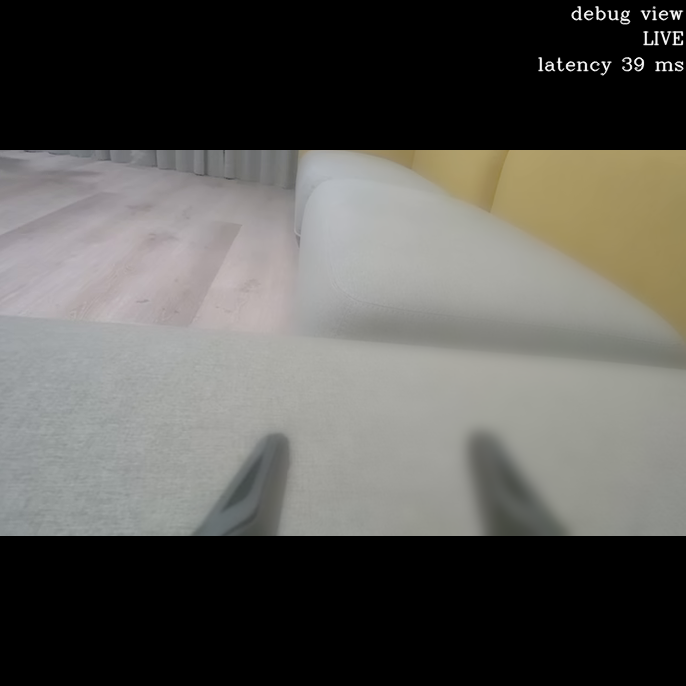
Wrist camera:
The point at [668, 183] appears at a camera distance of 0.78 m.
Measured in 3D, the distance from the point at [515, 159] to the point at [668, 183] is 0.70 m.
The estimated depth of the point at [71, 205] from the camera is 2.06 m.
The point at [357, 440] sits 0.21 m from the camera.
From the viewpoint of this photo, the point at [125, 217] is 2.01 m away.
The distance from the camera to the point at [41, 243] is 1.57 m.
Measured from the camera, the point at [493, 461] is 0.09 m away.
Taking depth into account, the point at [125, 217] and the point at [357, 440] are 2.10 m apart.
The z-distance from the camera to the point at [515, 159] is 1.42 m.
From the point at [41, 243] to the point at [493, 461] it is 1.82 m.
